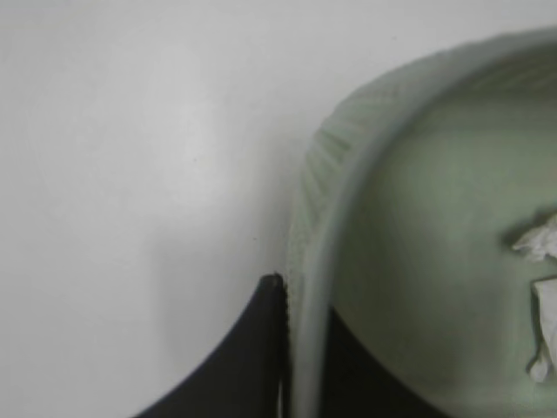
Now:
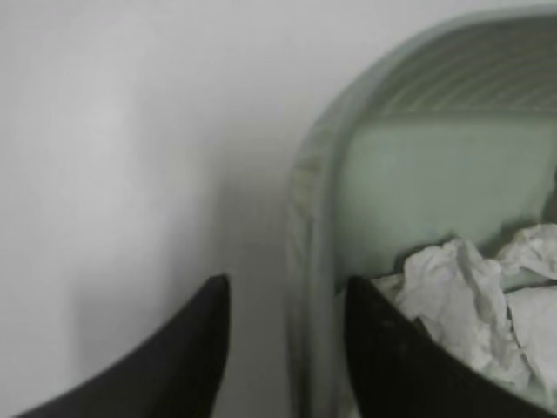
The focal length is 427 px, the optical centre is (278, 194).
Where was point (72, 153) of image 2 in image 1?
[136, 78]
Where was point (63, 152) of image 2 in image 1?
[129, 78]
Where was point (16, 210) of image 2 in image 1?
[99, 128]
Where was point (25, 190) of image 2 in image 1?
[105, 111]
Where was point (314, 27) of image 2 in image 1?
out of view
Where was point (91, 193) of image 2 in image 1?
[154, 110]
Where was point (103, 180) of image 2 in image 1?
[162, 98]
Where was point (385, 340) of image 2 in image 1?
on the gripper
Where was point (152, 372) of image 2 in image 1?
on the gripper
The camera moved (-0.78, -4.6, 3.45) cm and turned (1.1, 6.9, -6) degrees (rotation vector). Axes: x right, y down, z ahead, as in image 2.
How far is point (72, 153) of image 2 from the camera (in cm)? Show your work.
Same point in image 1: (136, 78)
Lens distortion: small
Corrected for the turn = (136, 78) rotated by (-1.1, -6.9, 6) degrees = (91, 64)
Disparity in y = 64 − 153 = -89 px
Pixels from centre = 64 − 194 = -130 px
Depth = (focal length × move down − pixels from centre × move ahead) ÷ disparity = (427 × (-4.6) − (-130) × 3.45) ÷ (-89) = (-1964.2 − (-448.5)) ÷ (-89) = -1515.7 ÷ (-89) = 17.0 cm
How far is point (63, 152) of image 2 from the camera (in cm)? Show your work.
Same point in image 1: (129, 78)
Lens distortion: small
Corrected for the turn = (129, 78) rotated by (-1.1, -6.9, 6) degrees = (83, 63)
Disparity in y = 63 − 152 = -89 px
Pixels from centre = 63 − 194 = -131 px
Depth = (focal length × move down − pixels from centre × move ahead) ÷ disparity = (427 × (-4.6) − (-131) × 3.45) ÷ (-89) = (-1964.2 − (-451.95)) ÷ (-89) = -1512.25 ÷ (-89) = 17.0 cm
